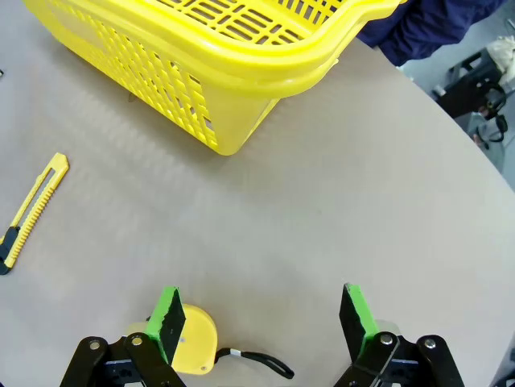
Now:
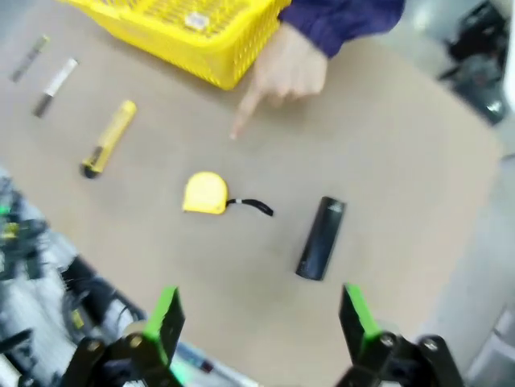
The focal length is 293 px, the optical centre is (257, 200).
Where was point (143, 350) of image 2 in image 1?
on the gripper
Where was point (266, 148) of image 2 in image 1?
[285, 265]
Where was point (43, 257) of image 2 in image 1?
out of view
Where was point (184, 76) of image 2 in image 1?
[153, 120]
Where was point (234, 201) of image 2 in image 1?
[228, 351]
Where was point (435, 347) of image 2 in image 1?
on the gripper
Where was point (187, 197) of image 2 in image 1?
hidden
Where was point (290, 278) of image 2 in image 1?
out of view
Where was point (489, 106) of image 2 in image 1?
hidden
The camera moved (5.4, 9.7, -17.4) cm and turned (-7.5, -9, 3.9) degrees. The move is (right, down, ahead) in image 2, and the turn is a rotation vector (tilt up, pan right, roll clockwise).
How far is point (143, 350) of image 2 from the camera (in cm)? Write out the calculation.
Same point in image 1: it moves with the camera, so can't triangulate
Depth by eye ≈ 8.8 cm
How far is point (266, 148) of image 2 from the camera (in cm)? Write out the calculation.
Same point in image 1: (285, 265)
Lens distortion: small
Without the rotation = (285, 265) rotated by (7.5, 9, -3.9) degrees = (335, 223)
Disparity in y = 223 − 148 = 75 px
Pixels from centre = 223 − 200 = 23 px
Depth = (focal length × move down − pixels from centre × move ahead) ÷ disparity = (293 × 9.7 − 23 × (-17.4)) ÷ 75 = (2842.1 − (-400.2)) ÷ 75 = 3242.3 ÷ 75 = 43.2 cm
